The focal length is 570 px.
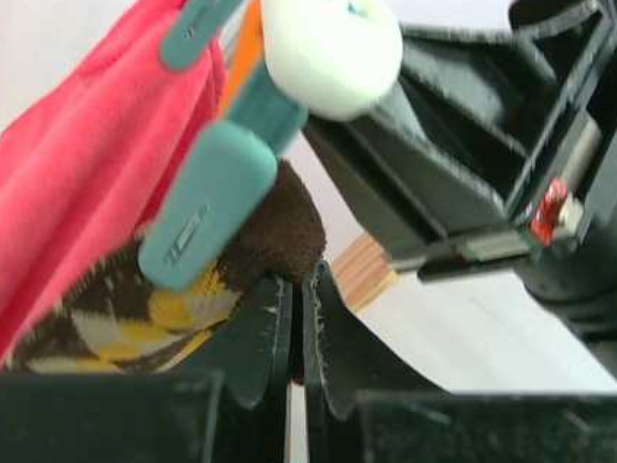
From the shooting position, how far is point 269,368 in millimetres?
80

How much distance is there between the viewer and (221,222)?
12.0 cm

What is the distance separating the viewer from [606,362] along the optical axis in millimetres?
215

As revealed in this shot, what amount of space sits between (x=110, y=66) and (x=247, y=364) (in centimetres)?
18.4

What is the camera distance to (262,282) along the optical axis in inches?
4.89

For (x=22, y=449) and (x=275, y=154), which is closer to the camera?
(x=22, y=449)

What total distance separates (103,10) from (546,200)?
0.499 meters

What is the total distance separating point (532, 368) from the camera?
585mm

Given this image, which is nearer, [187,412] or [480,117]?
[187,412]

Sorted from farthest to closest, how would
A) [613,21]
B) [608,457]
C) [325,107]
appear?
[613,21] → [325,107] → [608,457]

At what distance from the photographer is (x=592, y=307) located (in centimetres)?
19.4

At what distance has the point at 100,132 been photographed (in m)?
0.212

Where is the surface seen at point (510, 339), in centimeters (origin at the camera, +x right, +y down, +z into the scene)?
(20.7, 11.0, 59.4)

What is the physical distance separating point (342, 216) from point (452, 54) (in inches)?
20.28

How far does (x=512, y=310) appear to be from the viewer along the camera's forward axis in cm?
59.2

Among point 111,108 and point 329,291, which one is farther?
point 111,108

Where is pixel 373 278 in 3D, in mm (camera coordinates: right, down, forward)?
(51, 37, 459)

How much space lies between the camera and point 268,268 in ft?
0.430

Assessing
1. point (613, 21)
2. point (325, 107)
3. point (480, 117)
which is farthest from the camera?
point (613, 21)

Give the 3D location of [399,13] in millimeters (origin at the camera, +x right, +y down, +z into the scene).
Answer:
(102, -244, 630)

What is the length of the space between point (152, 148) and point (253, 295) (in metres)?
0.127

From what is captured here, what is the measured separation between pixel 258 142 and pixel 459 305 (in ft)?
1.799

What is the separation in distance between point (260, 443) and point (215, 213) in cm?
7.3
